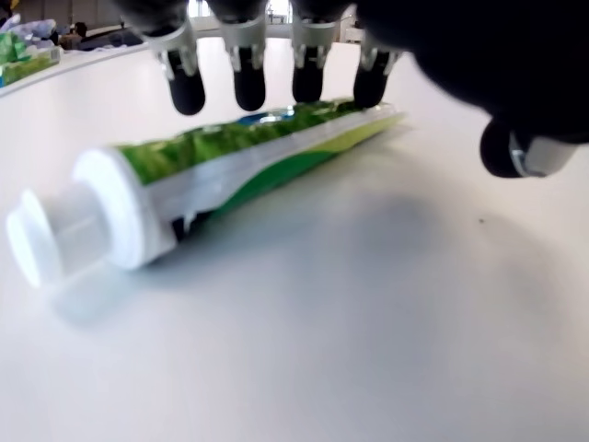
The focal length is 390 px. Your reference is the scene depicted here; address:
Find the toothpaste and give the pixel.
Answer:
(248, 157)

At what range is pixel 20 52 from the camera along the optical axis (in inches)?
17.74
